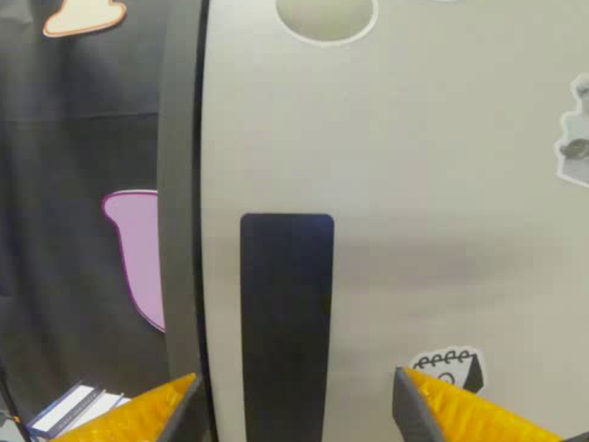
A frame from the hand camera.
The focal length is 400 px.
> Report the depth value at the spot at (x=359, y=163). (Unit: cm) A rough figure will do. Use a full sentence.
The depth of the spot at (x=359, y=163) is 14 centimetres.
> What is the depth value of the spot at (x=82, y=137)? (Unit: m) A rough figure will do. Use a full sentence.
Relative to the camera, the spot at (x=82, y=137) sits at a depth of 0.59 metres.
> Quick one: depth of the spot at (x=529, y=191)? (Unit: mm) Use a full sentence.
Seen from the camera, the spot at (x=529, y=191) lies at a depth of 147 millimetres.
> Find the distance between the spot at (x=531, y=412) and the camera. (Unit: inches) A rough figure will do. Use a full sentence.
Seen from the camera, the spot at (x=531, y=412) lies at a depth of 6 inches.
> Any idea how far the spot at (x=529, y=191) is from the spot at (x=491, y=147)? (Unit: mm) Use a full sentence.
The spot at (x=491, y=147) lies at a distance from the spot at (x=529, y=191) of about 27 millimetres.
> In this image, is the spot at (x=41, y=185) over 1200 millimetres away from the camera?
no
